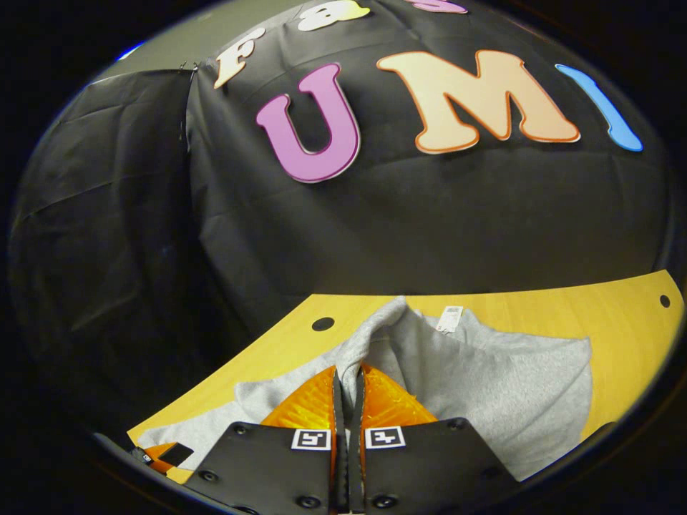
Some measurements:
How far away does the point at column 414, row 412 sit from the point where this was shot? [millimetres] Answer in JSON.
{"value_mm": 74}
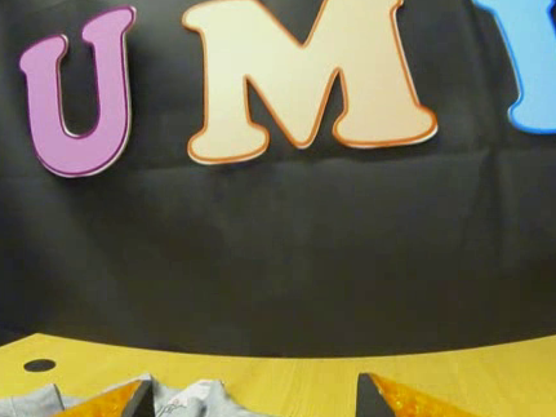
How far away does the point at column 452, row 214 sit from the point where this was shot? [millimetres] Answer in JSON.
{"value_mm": 566}
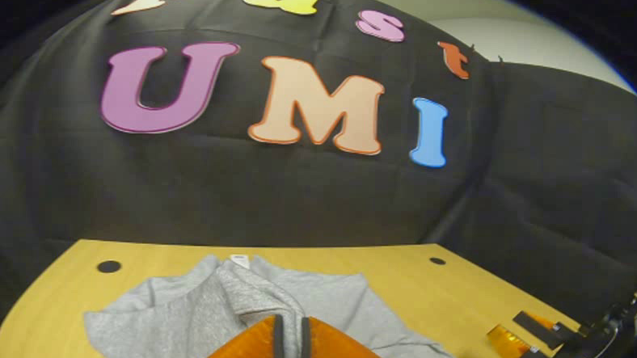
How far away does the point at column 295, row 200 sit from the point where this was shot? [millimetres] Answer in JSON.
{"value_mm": 643}
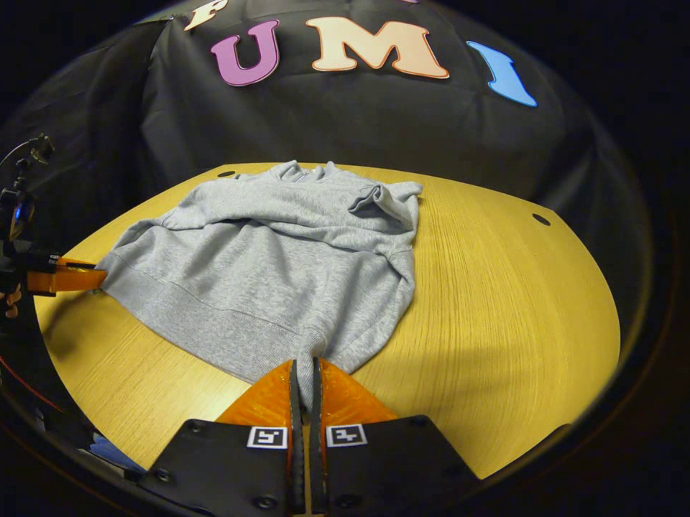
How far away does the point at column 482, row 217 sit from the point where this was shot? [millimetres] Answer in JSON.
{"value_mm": 409}
